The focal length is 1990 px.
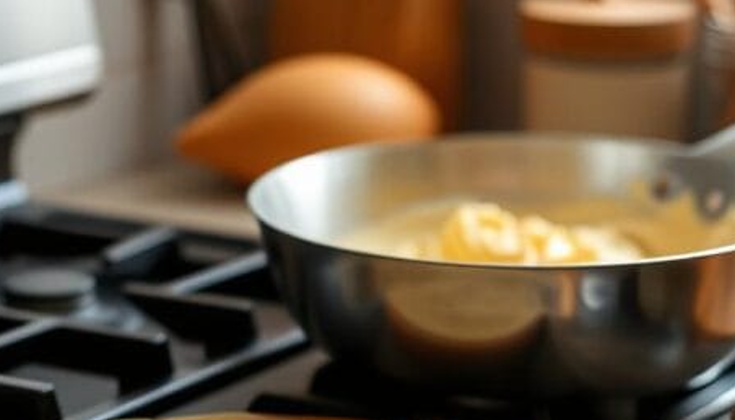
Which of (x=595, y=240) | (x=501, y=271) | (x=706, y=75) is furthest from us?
(x=706, y=75)

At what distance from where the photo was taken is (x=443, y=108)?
1.73 meters

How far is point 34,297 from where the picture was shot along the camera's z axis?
1318 mm

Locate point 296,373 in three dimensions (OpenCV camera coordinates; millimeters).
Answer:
(-43, 100, 1217)

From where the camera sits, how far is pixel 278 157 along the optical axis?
1.56 meters

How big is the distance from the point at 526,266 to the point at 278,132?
0.55 m

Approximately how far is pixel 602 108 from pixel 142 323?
45cm

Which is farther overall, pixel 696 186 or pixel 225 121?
pixel 225 121

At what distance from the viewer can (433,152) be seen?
133cm

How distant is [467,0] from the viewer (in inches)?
70.1

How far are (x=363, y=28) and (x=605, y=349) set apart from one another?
2.31 feet

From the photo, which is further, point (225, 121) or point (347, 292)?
point (225, 121)

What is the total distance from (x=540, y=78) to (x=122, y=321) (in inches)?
17.8

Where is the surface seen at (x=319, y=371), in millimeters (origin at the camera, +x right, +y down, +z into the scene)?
(-29, 97, 1195)

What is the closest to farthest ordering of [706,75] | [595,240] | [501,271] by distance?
[501,271] < [595,240] < [706,75]

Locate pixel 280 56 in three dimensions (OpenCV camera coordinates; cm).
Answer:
(-8, -13, 176)

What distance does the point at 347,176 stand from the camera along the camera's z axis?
1.29 metres

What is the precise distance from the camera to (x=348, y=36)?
1.71 m

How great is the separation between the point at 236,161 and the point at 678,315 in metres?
0.59

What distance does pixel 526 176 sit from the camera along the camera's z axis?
4.37 feet

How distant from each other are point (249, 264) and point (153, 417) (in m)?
0.25

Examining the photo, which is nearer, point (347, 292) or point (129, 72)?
point (347, 292)

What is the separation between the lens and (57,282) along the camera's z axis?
1.34 m
